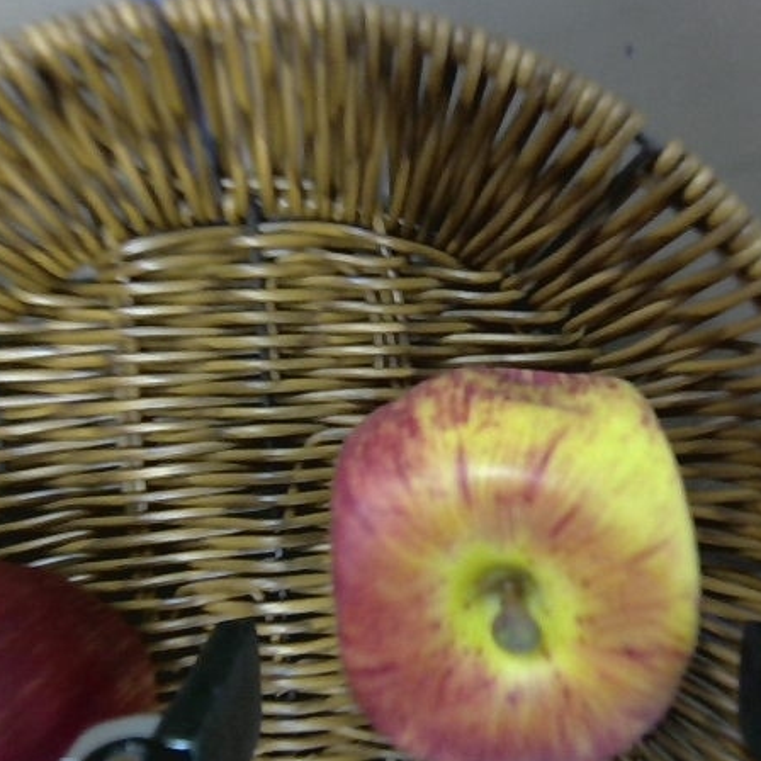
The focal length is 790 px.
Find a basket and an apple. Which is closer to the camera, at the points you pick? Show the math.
Basket: at (184, 228), depth ≈ 17.2 cm
Apple: at (517, 563), depth ≈ 12.1 cm
Compare the depths: 12.1 < 17.2
Closer to the camera: apple
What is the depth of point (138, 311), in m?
0.17
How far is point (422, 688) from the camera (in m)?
0.13
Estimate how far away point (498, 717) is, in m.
0.12
